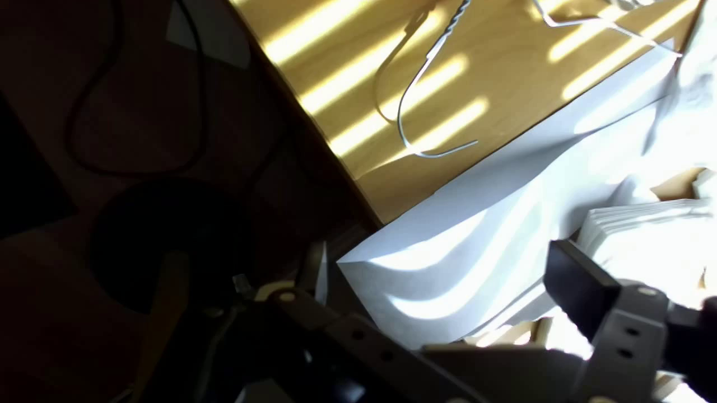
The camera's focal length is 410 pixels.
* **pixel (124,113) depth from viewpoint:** 33.4 inches.
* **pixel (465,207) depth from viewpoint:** 9.9 inches.
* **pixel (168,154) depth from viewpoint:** 35.8 inches.
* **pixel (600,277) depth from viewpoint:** 5.0 inches.
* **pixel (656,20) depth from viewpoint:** 10.7 inches.
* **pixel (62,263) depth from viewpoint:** 36.5 inches.
